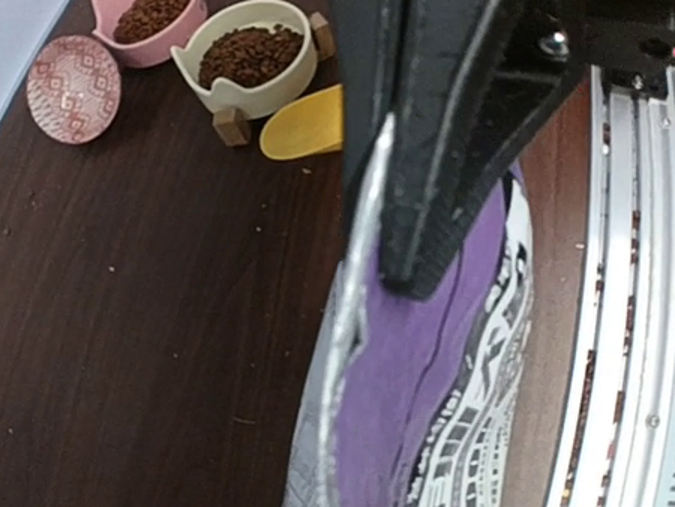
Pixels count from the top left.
- How much distance lies between the pink bowl at pixel (150,51) and the pet food at pixel (251,54), point to point in centimeters?
- 13.1 cm.
- So how far is pixel (404,479) from the cream bowl at pixel (285,89) in centimeters?
- 38.6 cm.
- Is the pink bowl at pixel (150,51) less than 26 cm from the camera? Return a boolean.
- False
- Tell me the distance between pixel (380,455) and pixel (630,41). Measure in centimeters.
- 11.0 cm.
- I need to know which is nearer the camera, the cream bowl at pixel (285,89) or pixel (405,255).
- Pixel (405,255).
